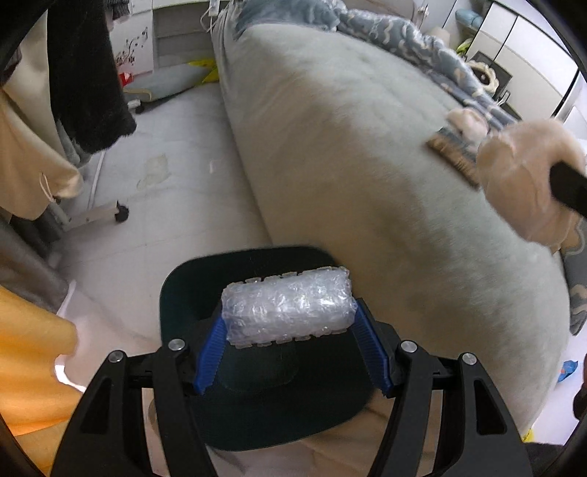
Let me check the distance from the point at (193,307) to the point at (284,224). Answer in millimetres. About 205 mm.
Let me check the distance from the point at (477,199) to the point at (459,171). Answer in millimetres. About 32 mm.
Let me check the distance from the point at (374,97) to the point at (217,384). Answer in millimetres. About 552 mm.
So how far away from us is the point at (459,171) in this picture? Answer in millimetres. It's 165 mm away.
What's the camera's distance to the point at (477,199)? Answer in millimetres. 157 mm, roughly.
